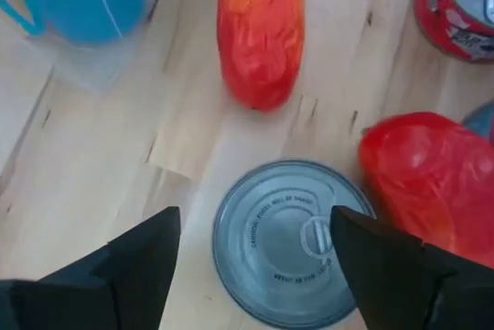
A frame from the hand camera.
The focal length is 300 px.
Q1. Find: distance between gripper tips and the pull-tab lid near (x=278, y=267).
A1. The pull-tab lid near (x=278, y=267) is 0.055 meters away.

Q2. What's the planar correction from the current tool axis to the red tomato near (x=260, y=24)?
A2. The gripper should go 0.004 meters right and 0.073 meters up.

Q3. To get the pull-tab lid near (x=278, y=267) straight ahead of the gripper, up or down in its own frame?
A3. You'd move down.

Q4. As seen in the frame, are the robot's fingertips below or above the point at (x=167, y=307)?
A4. In the frame, the robot's fingertips are above the point at (x=167, y=307).

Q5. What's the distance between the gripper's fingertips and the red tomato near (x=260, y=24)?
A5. About 0.104 meters straight-line.

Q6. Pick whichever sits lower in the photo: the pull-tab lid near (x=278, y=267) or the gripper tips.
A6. The pull-tab lid near (x=278, y=267) is lower in the photo.

